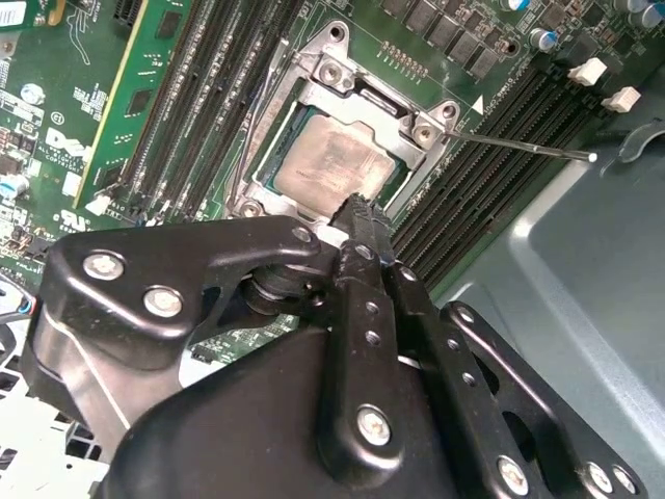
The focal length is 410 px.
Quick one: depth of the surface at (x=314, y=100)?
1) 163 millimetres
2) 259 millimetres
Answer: 1
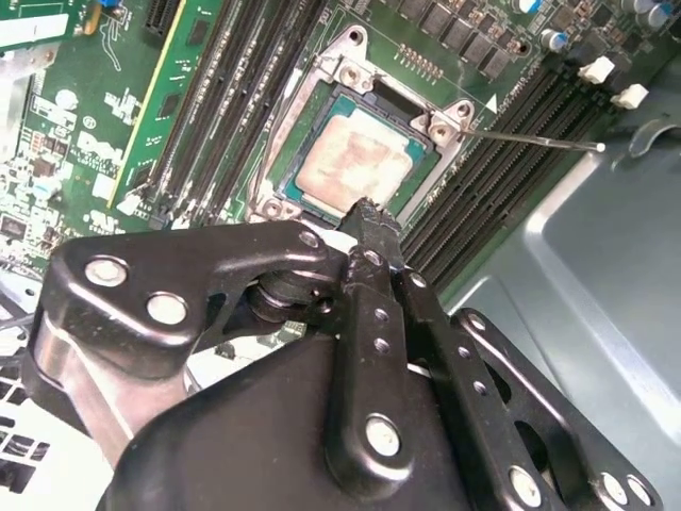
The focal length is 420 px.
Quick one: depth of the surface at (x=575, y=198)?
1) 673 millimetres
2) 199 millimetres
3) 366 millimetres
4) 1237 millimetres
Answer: 2
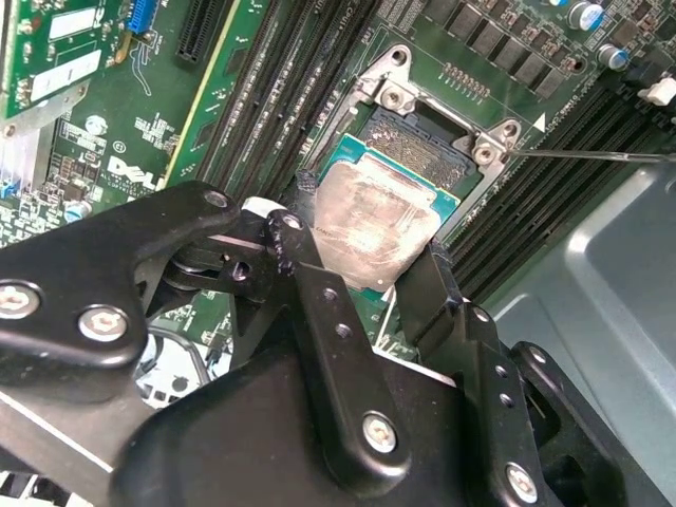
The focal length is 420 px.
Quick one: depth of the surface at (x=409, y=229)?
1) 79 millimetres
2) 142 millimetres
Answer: 2
